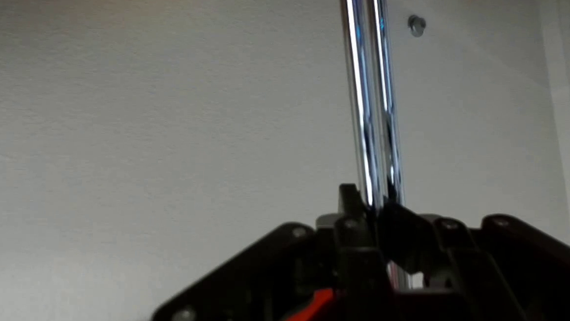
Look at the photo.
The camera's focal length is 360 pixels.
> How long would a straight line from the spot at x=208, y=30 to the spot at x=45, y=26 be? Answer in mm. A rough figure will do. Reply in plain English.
Straight-line distance, the spot at x=208, y=30 to the spot at x=45, y=26: 253 millimetres.
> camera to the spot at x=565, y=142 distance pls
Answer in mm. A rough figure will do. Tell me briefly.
The spot at x=565, y=142 is at a depth of 1463 millimetres.
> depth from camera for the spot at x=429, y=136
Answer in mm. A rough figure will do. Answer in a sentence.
In camera coordinates, the spot at x=429, y=136 has a depth of 1014 millimetres.
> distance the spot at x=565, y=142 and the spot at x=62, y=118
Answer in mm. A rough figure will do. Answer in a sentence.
A string stretched from the spot at x=565, y=142 to the spot at x=62, y=118 would measure 1743 millimetres.
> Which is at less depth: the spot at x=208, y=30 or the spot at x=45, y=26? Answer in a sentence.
For the spot at x=208, y=30 versus the spot at x=45, y=26, closer to the camera is the spot at x=45, y=26.
